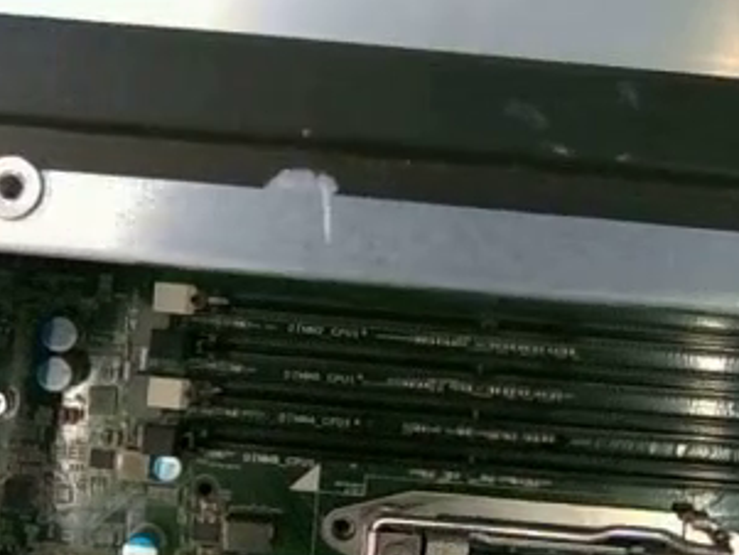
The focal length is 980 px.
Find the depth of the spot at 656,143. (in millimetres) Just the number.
76
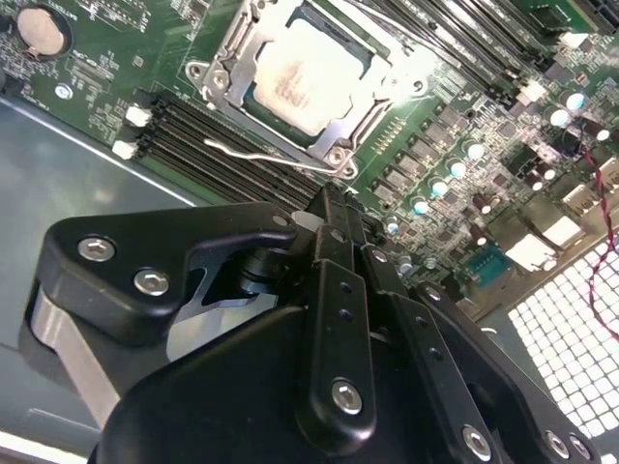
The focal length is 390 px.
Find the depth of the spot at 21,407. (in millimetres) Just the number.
245
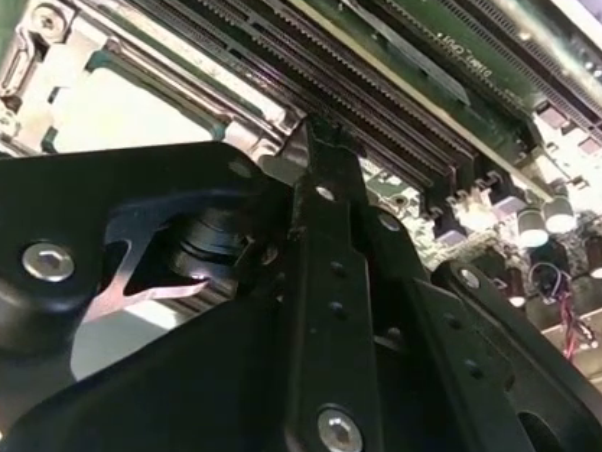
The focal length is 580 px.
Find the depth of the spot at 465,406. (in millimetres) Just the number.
76
